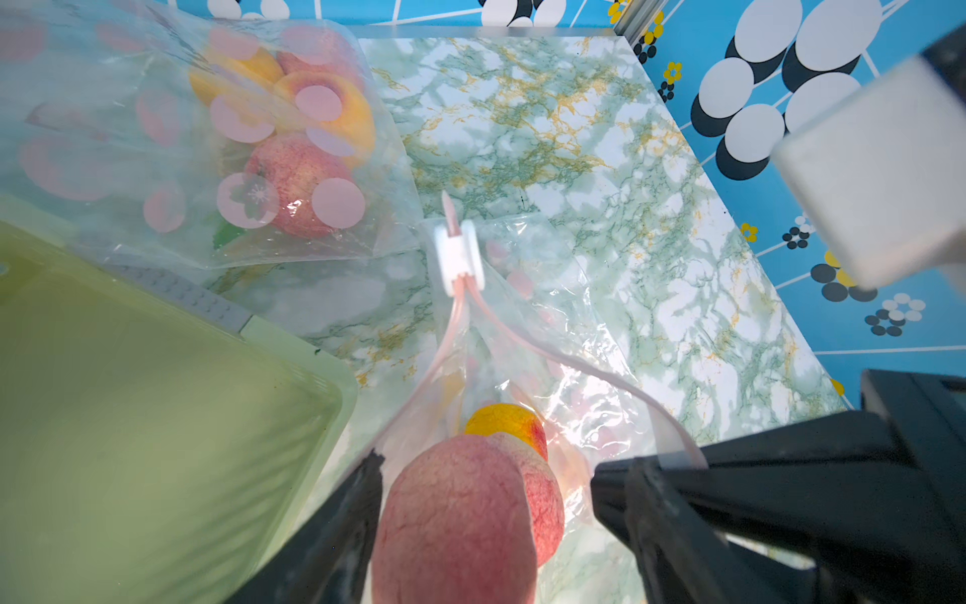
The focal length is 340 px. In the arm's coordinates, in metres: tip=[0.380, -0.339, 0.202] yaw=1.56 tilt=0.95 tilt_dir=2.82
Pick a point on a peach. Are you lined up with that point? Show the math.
Peach: at (545, 498)
Going straight down, the gripper lands at: (401, 456)
Error right in the picture ≈ 0.051 m
Error up in the picture ≈ -0.014 m
Picture right, in the arm's axes = (cos(yaw), sin(yaw)) = (cos(1.56), sin(1.56)) = (0.011, 1.000)
Picture up, in the arm's axes = (-sin(yaw), cos(yaw)) = (-1.000, 0.011)
Move = error right * picture right + error up * picture up = 0.051 * (0.011, 1.000) + (-0.014) * (-1.000, 0.011) = (0.015, 0.051) m
Target = tip + move = (0.380, -0.339) + (0.015, 0.051) = (0.395, -0.288) m
Distance to move = sqrt(0.015^2 + 0.051^2) = 0.053 m
Lined up (within 0.02 m)? 0.053 >= 0.02, so no
